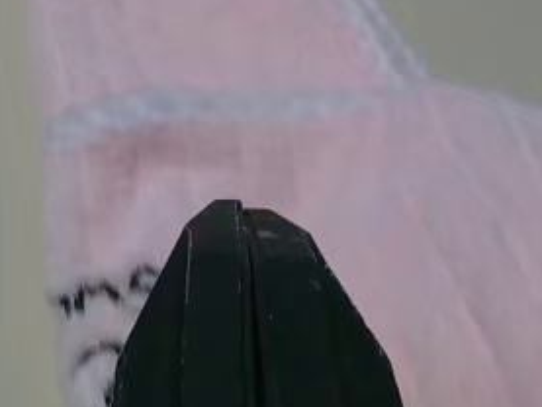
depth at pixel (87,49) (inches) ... 9.6
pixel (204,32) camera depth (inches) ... 10.1
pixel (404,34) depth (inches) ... 11.1
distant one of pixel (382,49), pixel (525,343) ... pixel (382,49)
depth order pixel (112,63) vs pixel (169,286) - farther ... pixel (112,63)
